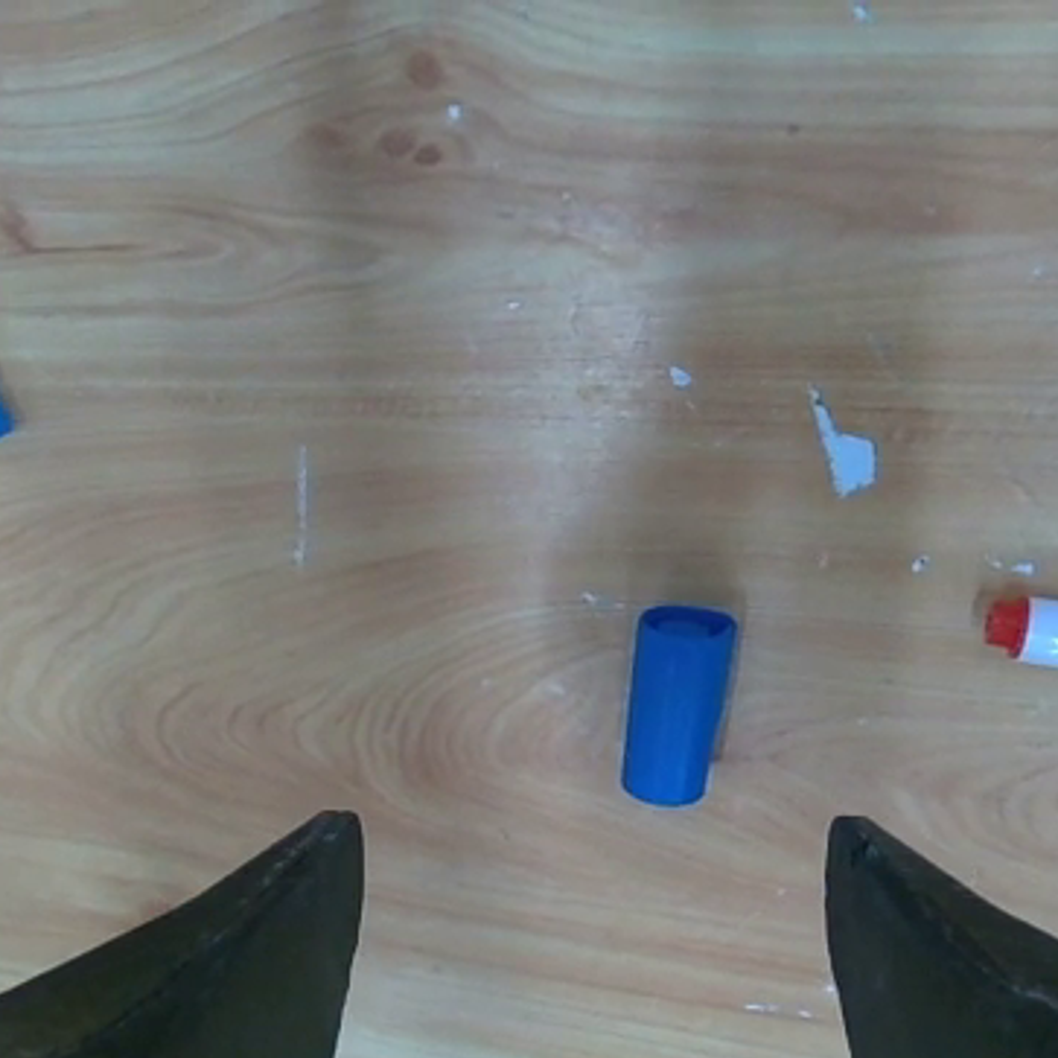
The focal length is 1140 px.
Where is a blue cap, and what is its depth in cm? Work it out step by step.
Position in the image: (683, 642)
Endpoints: (667, 806), (690, 606)
Span in the image = √((690 − 667)² + (806 − 606)²) = 201 px
True span ≈ 3.3 cm
Depth = focal length × true span / span in the image = 1140 × 3.3 / 201 = 18.7 cm
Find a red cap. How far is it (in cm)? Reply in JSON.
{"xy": [1006, 619], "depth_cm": 17.2}
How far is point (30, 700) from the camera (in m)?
0.231
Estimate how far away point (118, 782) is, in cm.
23.4
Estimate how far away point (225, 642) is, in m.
0.215
